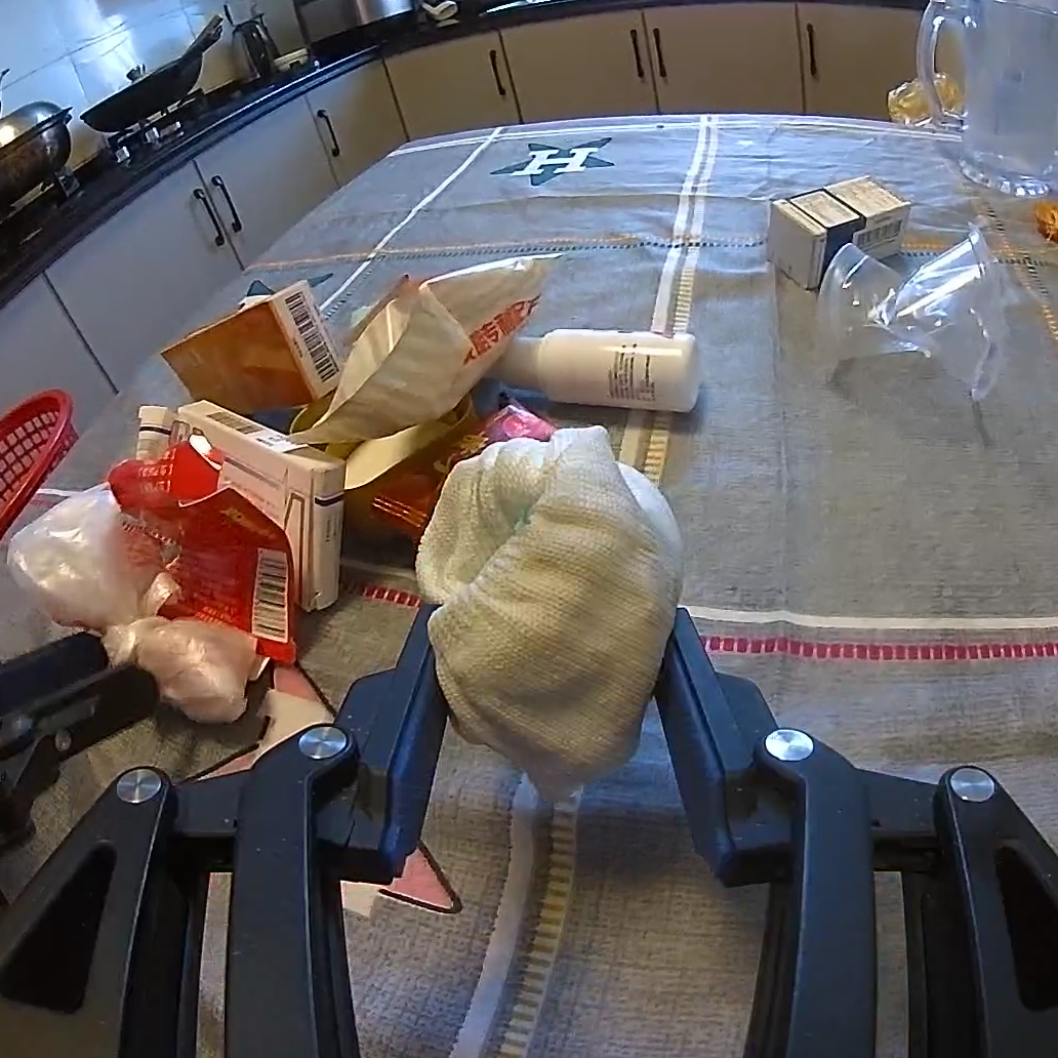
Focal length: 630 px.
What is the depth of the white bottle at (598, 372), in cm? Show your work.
True span: about 2.9 cm
Edge pixels: (596, 406), (601, 331)
Apparent span = sqrt((601 - 596)^2 + (406 - 331)^2) = 75 px
Depth = focal length * true span / apparent span = 630 * 2.9 / 75 = 24.4 cm
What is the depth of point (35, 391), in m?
0.73
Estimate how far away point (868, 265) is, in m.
0.22
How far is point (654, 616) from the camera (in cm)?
9.8
